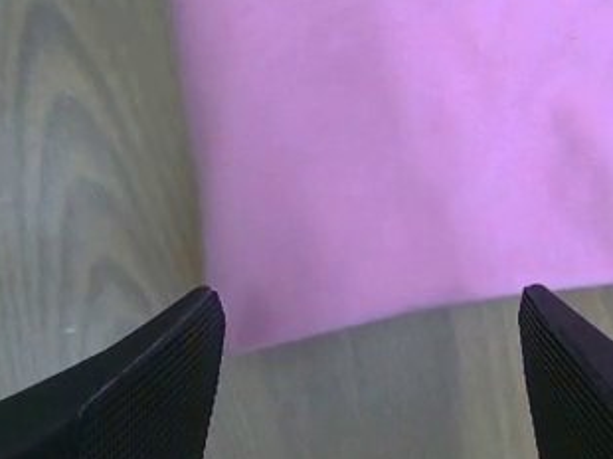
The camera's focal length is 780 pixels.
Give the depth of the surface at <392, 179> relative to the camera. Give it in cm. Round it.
19
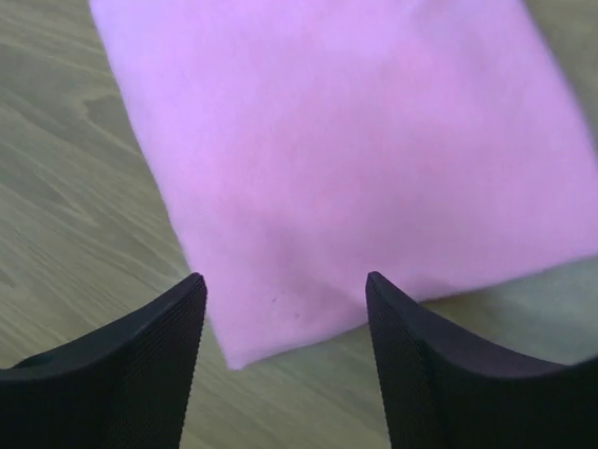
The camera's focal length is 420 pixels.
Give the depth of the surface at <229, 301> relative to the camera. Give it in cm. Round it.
23
